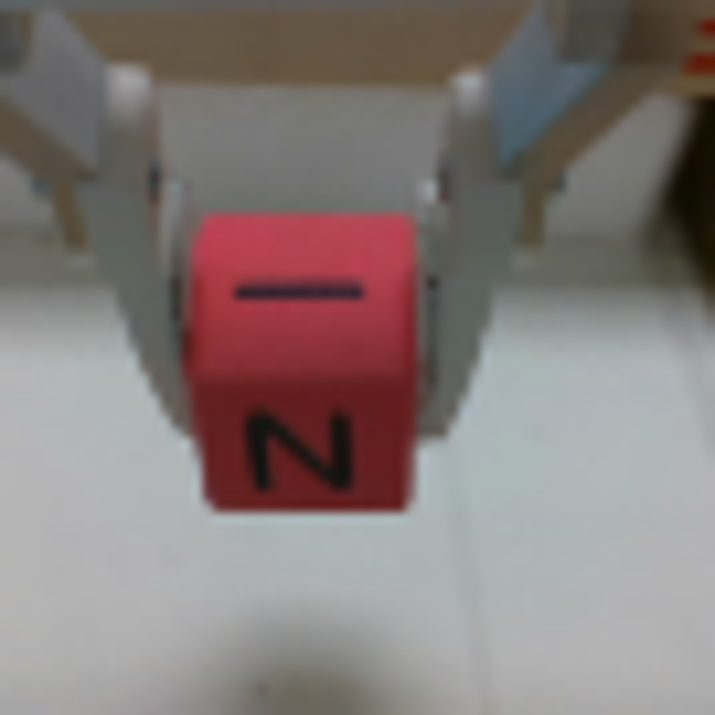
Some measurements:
what depth is the surface at x=101, y=464 at
(Unit: cm)
28.0
Figure out whether the surface at x=314, y=592 or the surface at x=357, y=336 is nearer the camera.
surface at x=357, y=336
What distance separates the surface at x=218, y=560 from the camera, in cm?
26.6
Report the depth value at the surface at x=229, y=282. (Unit: cm)
19.0
Can you tell how far the surface at x=314, y=474 is from the camera, in cm?
20.7
please estimate depth for the surface at x=208, y=250
(Unit: cm)
19.3
Let me check the distance from the surface at x=101, y=464 to the surface at x=218, y=560. (Unit: cm)
4.0
What's the length of the vector from the surface at x=229, y=282 to the surface at x=314, y=592, in cm?
10.0
